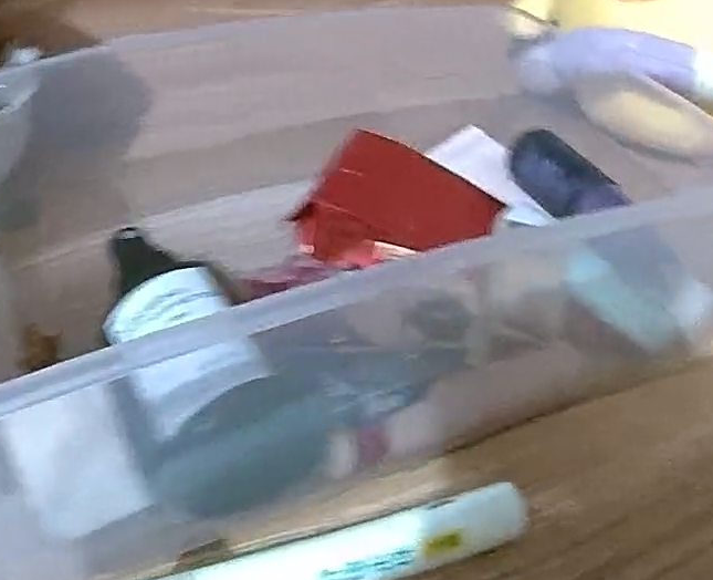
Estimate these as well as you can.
### Tell me: the surface at (531, 417) or the surface at (662, 8), which is nearer the camera?
1) the surface at (531, 417) 2) the surface at (662, 8)
1) the surface at (531, 417)

### How distant is the surface at (153, 550) from the surface at (384, 287)?
1) 13.7cm 2) 8.2cm
2) 8.2cm

### Depth check: which is nearer the camera, the surface at (712, 277) or the surface at (384, 287)?
1) the surface at (384, 287) 2) the surface at (712, 277)
1) the surface at (384, 287)

### How far do you reckon the surface at (712, 277) is from the surface at (584, 6)?
1) 4.6cm 2) 9.5cm 3) 19.4cm 4) 39.7cm
3) 19.4cm

### Does the surface at (358, 71) sit beyond the 20cm mark from the camera?
1) No 2) Yes
2) Yes

### For this image, determine the depth of the surface at (153, 550).
1) 14.4cm 2) 21.2cm
1) 14.4cm

